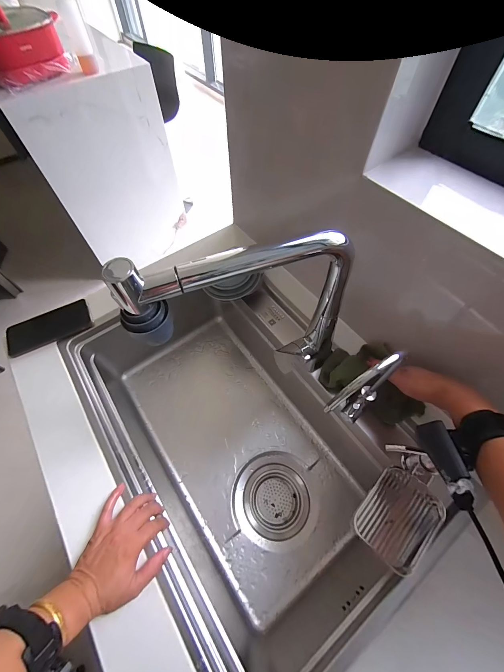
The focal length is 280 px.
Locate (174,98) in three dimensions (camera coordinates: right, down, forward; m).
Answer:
(-0.425, -1.299, 1.510)

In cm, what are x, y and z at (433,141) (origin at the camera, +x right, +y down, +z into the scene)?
(26.1, -28.2, 40.8)

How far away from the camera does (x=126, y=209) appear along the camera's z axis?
153.5cm

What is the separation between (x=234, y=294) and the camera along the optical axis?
601mm

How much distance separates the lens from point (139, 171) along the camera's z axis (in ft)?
4.787

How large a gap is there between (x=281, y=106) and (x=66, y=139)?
1078 mm

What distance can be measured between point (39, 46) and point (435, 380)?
5.235ft

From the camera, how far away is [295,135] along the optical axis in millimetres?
602

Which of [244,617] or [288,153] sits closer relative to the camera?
[244,617]

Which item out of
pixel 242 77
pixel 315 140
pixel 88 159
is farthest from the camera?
pixel 88 159

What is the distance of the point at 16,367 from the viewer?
0.540m

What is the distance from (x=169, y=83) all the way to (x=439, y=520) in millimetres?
2024

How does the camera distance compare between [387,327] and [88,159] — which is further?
[88,159]

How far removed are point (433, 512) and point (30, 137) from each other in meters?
1.632

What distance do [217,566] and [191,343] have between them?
49.9cm

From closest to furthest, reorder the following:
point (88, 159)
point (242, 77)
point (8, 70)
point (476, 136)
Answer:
point (476, 136) < point (242, 77) < point (8, 70) < point (88, 159)

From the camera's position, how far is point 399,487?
451 mm

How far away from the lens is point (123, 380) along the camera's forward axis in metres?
0.738

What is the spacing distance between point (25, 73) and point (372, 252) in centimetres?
136.1

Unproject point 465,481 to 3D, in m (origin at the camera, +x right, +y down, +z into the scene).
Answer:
(0.229, 0.157, 0.313)

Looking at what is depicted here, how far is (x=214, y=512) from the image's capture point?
0.608 meters

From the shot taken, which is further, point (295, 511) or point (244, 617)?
point (295, 511)

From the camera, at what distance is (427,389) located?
0.398 meters
